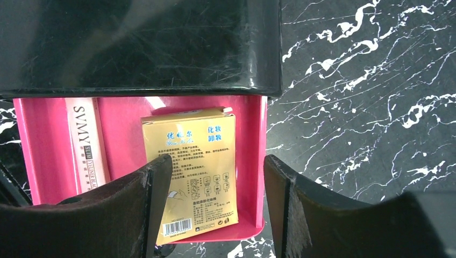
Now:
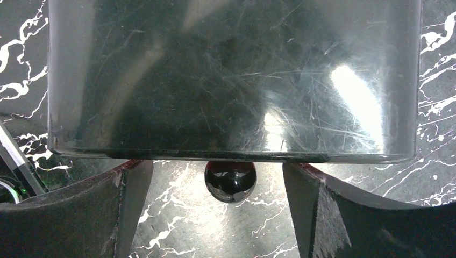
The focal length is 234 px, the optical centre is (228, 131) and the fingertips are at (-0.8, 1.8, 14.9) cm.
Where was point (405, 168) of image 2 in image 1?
[325, 136]
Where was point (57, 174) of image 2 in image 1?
[11, 149]
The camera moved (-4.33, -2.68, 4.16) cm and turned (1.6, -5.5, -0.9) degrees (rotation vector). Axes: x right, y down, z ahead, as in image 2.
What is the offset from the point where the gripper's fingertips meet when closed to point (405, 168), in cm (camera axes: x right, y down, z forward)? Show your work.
Match in image 1: (325, 136)
Lens distortion: small
Corrected for the turn = (325, 136) rotated by (-1.6, 5.5, 0.9) degrees = (352, 145)
Shift in x = 352 - 405 = -53 px
Pixels from centre = 352 - 228 = 124 px
Depth = (focal length * move right - pixels from centre * move ahead) / shift = (234 * (-4.33) - 124 * 4.16) / (-53) = (-1013.22 - 515.84) / (-53) = -1529.06 / (-53) = 28.9 cm
Right of the camera ≈ 22.1 cm
Down from the camera ≈ 4.7 cm
Offset = (right, down, depth) - fingertips = (22.1, 4.7, 28.9) - (-0.8, 1.8, 14.9) = (22.9, 2.9, 14.0) cm
Would the fingertips close on that exact spot? no
